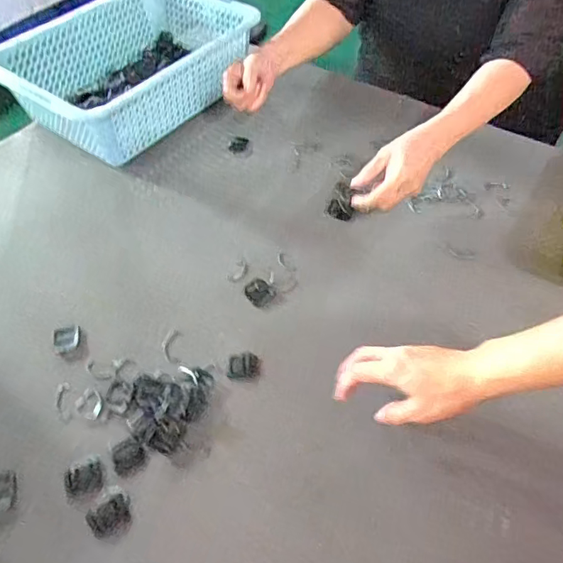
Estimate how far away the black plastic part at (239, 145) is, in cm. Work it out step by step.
Endpoints: (228, 145), (248, 145)
Real size ≈ 3.3 cm
Apparent size = 248 - 228 = 20 px
Focal length ≈ 490 px
Distance = focal length × real size / apparent size = 490 × 3.3 / 20 = 80.8 cm
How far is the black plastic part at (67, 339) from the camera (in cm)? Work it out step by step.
Endpoints: (67, 326), (67, 353)
Real size ≈ 3.2 cm
Apparent size = 353 - 326 = 27 px
Distance = focal length × real size / apparent size = 490 × 3.2 / 27 = 58.1 cm
